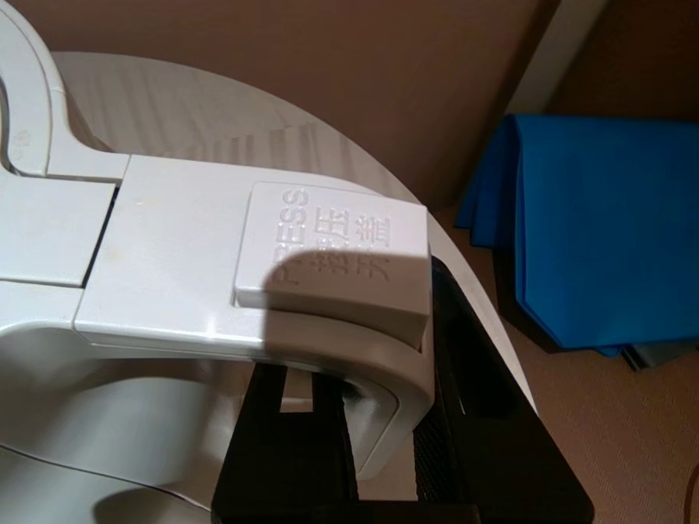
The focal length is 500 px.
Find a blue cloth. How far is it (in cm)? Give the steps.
Position in the image: (614, 200)
Edges: (599, 348), (611, 119)
Span in the image = √((611 - 599)² + (348 - 119)²) = 229 px
Real span ≈ 22.4 cm
Distance from the camera = focal length · real span / span in the image = 500 · 22.4 / 229 = 48.9 cm
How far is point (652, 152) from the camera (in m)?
0.485
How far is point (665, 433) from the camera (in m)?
0.495
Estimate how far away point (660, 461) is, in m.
0.485
